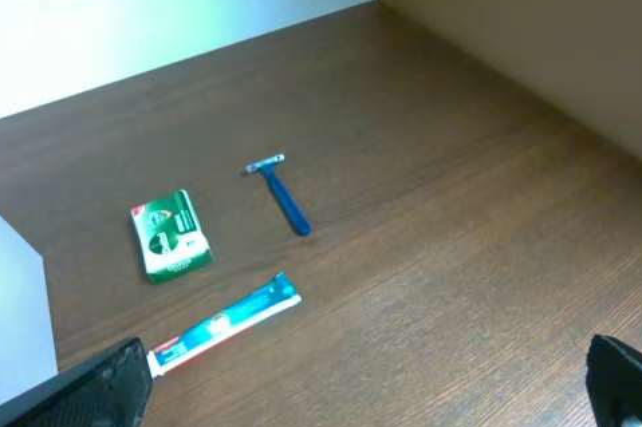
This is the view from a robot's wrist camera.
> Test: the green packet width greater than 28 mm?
yes
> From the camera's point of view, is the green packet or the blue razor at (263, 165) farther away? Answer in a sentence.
Of the blue razor at (263, 165) and the green packet, the more distant from the viewpoint is the blue razor.
